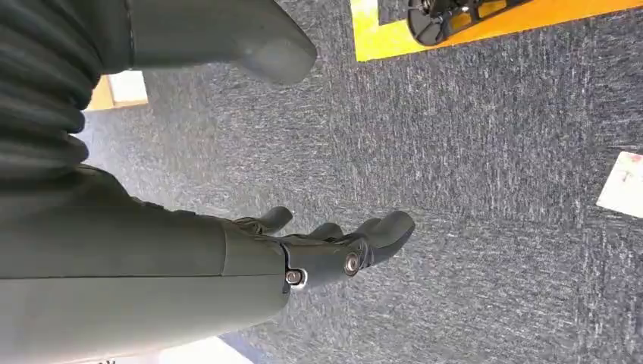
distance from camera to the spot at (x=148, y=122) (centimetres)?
145.0 centimetres.
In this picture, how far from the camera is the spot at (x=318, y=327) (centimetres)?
102.3 centimetres.
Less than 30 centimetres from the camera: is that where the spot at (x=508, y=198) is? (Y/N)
N.
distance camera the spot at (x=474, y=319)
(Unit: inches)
26.4 inches.
